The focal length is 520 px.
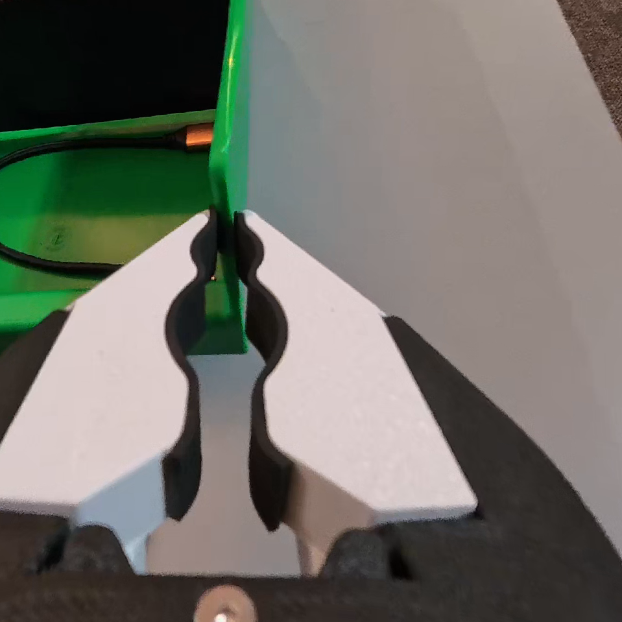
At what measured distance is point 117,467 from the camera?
67 millimetres

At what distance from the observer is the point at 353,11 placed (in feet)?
1.02

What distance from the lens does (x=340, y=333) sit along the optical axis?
0.305 feet

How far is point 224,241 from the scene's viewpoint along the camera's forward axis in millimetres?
138

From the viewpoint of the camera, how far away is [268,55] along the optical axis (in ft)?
0.97

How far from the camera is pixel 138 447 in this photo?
70 millimetres

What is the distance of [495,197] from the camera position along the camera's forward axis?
0.24 metres

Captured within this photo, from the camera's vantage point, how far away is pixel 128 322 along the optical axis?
88mm

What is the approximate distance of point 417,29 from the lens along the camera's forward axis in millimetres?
299

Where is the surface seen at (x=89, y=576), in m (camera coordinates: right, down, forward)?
(-0.024, 0.027, 0.054)
